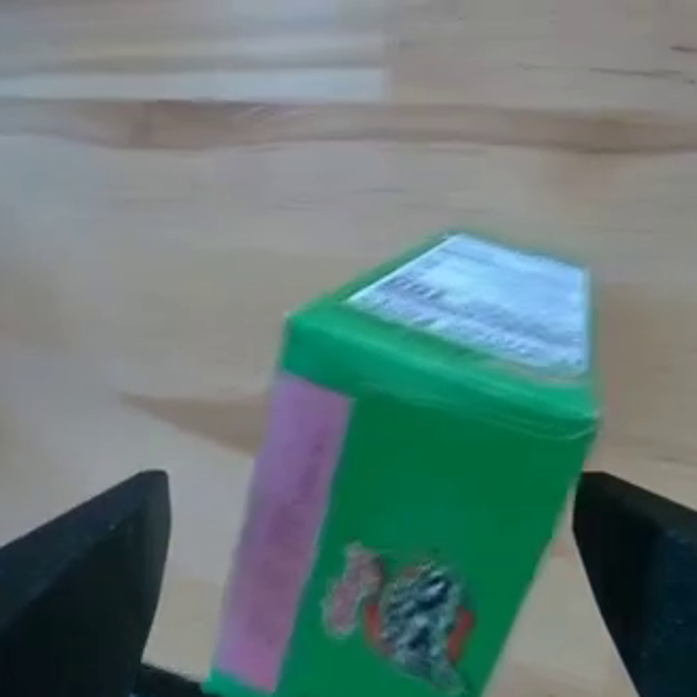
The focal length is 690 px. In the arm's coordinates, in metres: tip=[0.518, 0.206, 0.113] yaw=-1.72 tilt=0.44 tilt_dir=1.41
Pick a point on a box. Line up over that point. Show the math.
Box: pixel (433, 461)
Where the gripper would land: (372, 503)
Offset right in the image ≈ 0.011 m
Offset up in the image ≈ 0.014 m
Image right, in the arm's axes = (cos(yaw), sin(yaw)) = (cos(-1.72), sin(-1.72)) = (-0.149, -0.989)
Image up, in the arm's axes = (-sin(yaw), cos(yaw)) = (0.989, -0.149)
Move = offset right × image right + offset up × image up = 0.011 × (-0.149, -0.989) + 0.014 × (0.989, -0.149) = (0.012, -0.013) m
Target = tip + move = (0.518, 0.206) + (0.012, -0.013) = (0.530, 0.193) m
Length of the move = √(0.012² + (-0.013)²) = 0.018 m
Lined up before moving (within 0.02 m)? 0.018 < 0.02, so yes
